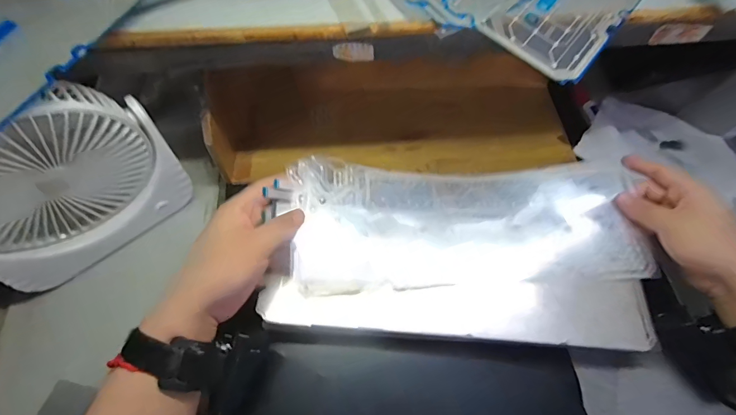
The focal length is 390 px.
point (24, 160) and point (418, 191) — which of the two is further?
point (418, 191)

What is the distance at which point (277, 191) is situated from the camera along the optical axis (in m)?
0.356

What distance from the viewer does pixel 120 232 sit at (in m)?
0.427

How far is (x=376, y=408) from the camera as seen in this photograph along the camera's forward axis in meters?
0.373

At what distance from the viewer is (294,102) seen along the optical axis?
0.503m

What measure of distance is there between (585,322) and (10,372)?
563 millimetres

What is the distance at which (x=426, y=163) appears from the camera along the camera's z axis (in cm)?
48.0

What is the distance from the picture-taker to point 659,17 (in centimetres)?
33.0

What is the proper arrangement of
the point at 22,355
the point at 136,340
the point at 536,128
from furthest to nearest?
the point at 536,128
the point at 22,355
the point at 136,340

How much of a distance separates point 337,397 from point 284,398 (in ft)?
0.164

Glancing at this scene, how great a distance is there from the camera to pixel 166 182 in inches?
16.81

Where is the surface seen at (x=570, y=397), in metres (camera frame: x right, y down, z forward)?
(0.192, 0.180, 0.365)

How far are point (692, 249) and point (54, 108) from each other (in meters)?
0.550

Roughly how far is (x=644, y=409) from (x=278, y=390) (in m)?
0.340

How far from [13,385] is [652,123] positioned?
825 millimetres

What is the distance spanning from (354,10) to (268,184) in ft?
0.551

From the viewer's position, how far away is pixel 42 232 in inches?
14.69

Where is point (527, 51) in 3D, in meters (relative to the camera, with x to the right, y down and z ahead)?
(0.126, -0.122, 0.304)

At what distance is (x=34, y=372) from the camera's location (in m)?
0.386

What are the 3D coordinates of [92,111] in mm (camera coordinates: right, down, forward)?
(-223, -78, 312)

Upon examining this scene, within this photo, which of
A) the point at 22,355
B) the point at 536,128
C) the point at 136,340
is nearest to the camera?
the point at 136,340

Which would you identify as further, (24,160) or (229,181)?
(229,181)

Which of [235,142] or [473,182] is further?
[235,142]
